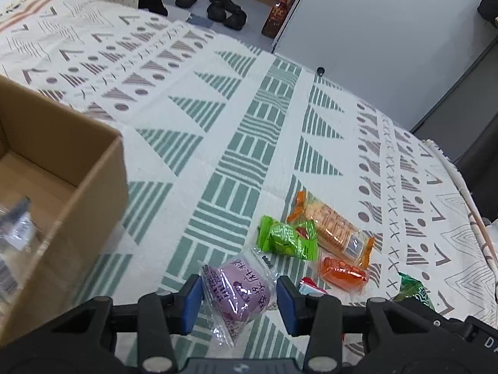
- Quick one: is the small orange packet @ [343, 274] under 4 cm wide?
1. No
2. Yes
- 2. Yes
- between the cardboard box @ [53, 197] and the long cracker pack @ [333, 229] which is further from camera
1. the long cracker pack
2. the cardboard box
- 1. the long cracker pack
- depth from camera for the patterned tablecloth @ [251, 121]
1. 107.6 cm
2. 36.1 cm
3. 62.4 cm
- 2. 36.1 cm
